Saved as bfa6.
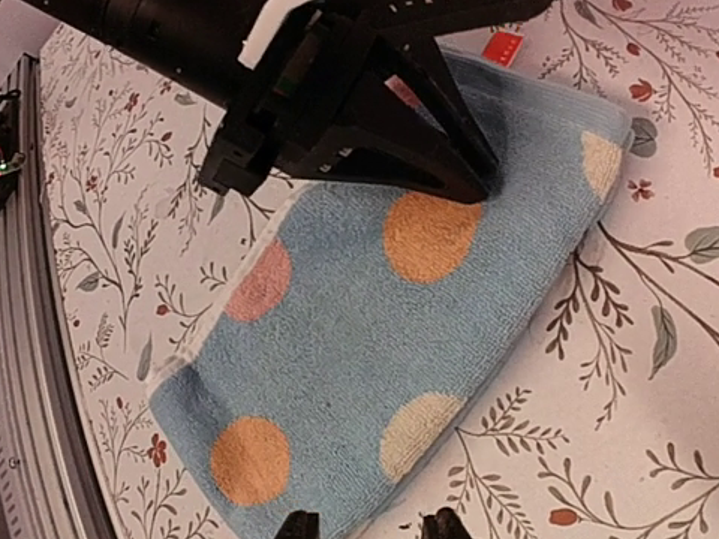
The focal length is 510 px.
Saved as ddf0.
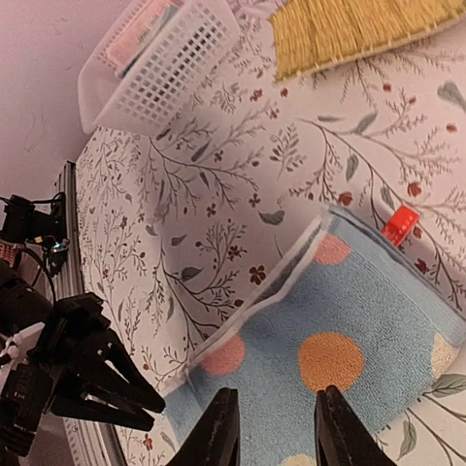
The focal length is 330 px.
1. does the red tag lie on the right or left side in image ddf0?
right
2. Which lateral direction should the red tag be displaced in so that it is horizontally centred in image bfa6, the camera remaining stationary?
left
